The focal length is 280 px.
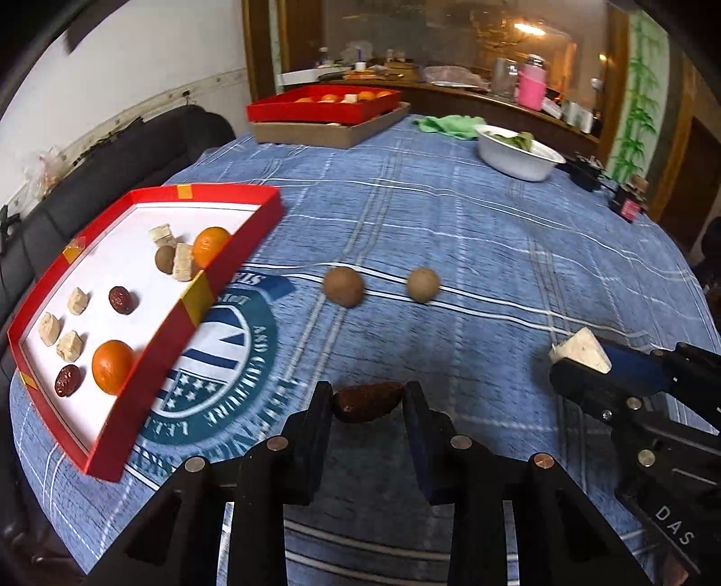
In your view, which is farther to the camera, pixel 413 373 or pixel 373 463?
pixel 413 373

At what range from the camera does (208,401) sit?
5.09 inches

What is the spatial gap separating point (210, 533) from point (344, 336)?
12.1 cm

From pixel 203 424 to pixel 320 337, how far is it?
3.24 inches

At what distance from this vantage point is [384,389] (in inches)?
4.49

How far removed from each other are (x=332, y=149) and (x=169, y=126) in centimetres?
101.5

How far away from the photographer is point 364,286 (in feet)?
0.54

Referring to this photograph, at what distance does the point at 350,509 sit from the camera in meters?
0.10

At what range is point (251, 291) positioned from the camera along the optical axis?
17.3 cm

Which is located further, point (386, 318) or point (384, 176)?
point (384, 176)

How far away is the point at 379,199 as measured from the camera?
25.3 cm

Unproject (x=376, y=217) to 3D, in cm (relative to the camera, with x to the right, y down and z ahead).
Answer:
(1.2, -9.0, 23.2)

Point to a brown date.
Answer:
(367, 400)

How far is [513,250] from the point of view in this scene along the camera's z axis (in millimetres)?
207

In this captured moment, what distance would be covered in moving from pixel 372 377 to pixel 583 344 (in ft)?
0.35

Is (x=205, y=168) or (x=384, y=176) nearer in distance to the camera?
(x=384, y=176)

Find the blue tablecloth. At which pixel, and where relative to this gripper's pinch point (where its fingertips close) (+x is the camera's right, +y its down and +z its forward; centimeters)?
(473,226), offset (10.1, -12.0, 9.6)

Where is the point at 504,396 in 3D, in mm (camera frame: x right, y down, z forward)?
(76, 41, 131)

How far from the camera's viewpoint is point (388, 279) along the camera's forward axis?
0.598 ft
